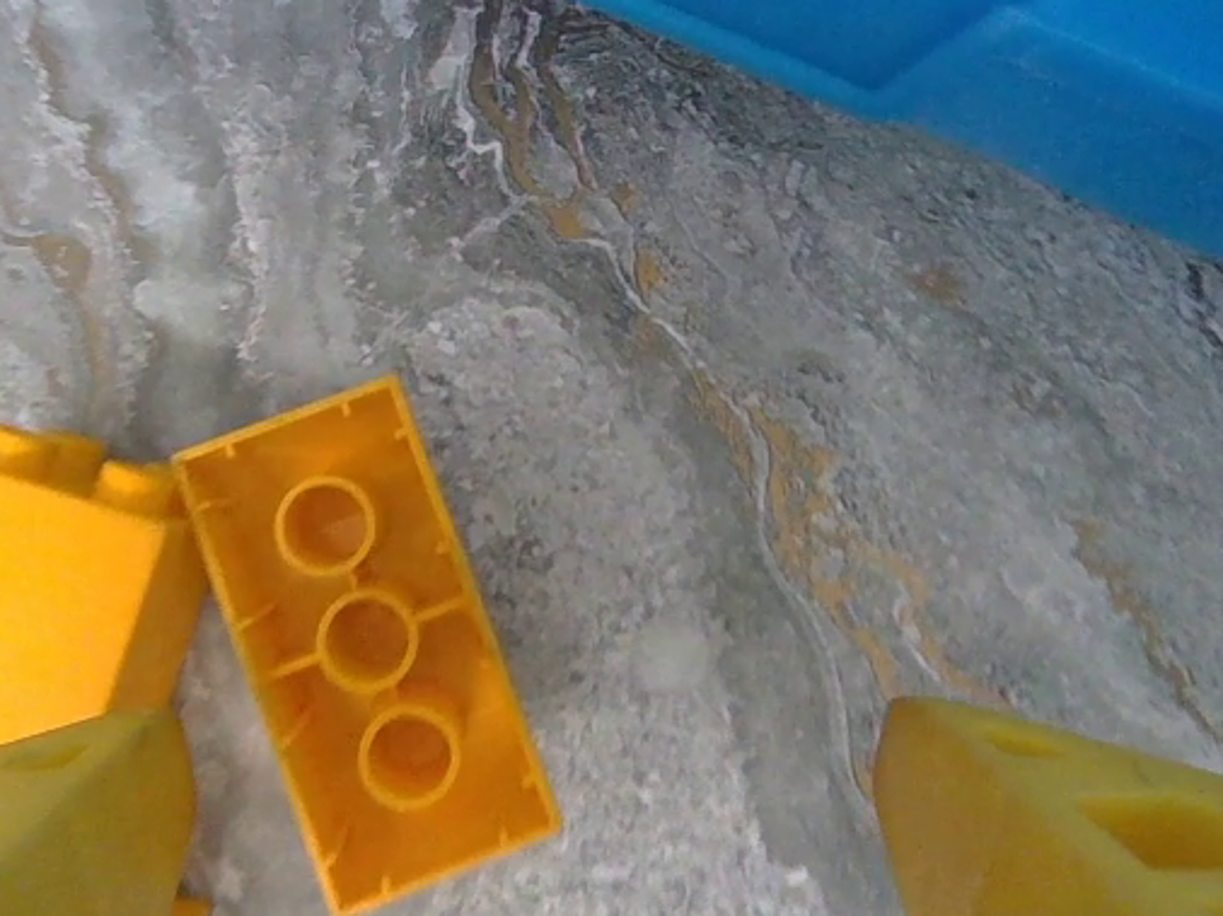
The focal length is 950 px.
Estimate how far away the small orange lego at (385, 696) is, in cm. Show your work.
Physical size ≈ 6.3 cm
Endpoints: (282, 415), (450, 874)
Size in pixels = sqrt((450 - 282)^2 + (874 - 415)^2) = 489 px
Depth = focal length * physical size / size in pixels = 950 * 6.3 / 489 = 12.2 cm
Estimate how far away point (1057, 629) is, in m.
0.151
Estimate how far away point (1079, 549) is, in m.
0.153
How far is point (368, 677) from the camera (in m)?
0.124
